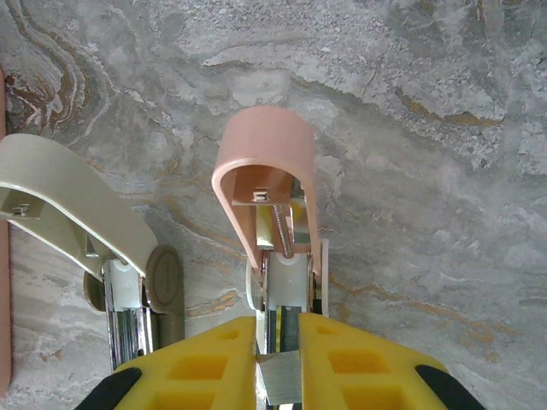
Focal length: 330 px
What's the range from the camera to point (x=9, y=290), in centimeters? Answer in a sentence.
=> In this image, the depth of point (x=9, y=290) is roughly 15.4 centimeters.
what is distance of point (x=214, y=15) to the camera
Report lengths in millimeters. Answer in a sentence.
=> The camera is separated from point (x=214, y=15) by 144 millimeters.
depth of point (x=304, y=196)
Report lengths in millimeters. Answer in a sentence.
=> Point (x=304, y=196) lies at roughly 73 millimeters from the camera.
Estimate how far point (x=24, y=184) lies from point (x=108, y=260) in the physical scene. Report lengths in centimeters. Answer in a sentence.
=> The Euclidean distance from point (x=108, y=260) to point (x=24, y=184) measures 5.2 centimeters.
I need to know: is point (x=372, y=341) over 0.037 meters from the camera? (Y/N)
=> Y
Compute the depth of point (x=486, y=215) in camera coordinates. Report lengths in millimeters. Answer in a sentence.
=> The estimated depth of point (x=486, y=215) from the camera is 122 millimeters.
